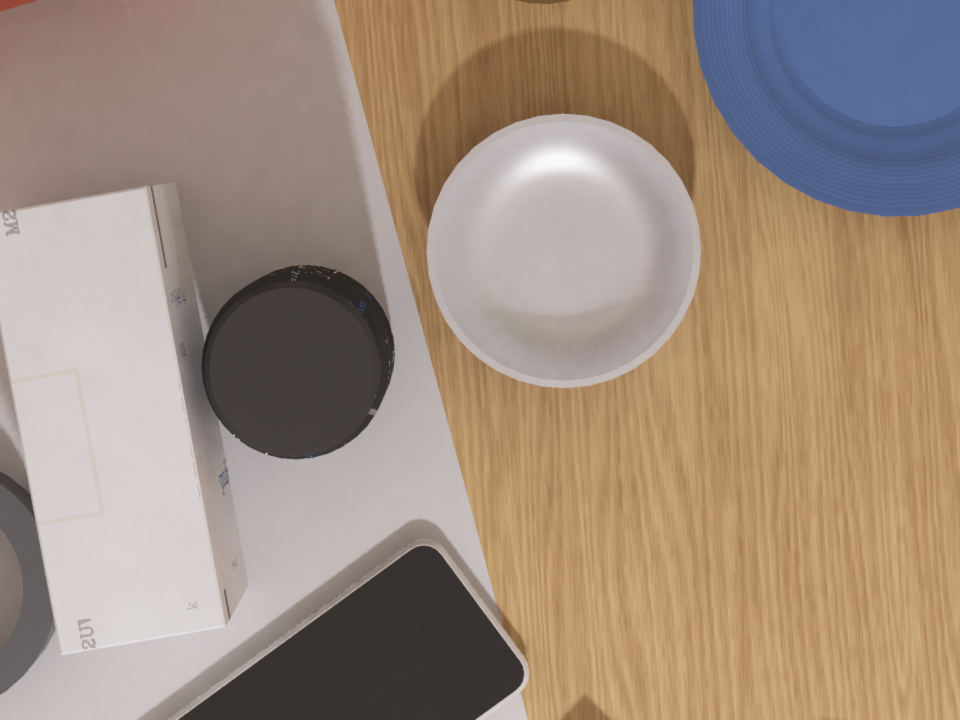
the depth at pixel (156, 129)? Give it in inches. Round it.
47in
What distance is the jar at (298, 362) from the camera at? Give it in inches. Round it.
44in
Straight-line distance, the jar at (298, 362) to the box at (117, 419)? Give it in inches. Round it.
3in
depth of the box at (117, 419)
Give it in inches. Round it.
43in
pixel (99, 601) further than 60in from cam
No
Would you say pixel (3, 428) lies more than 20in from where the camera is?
Yes
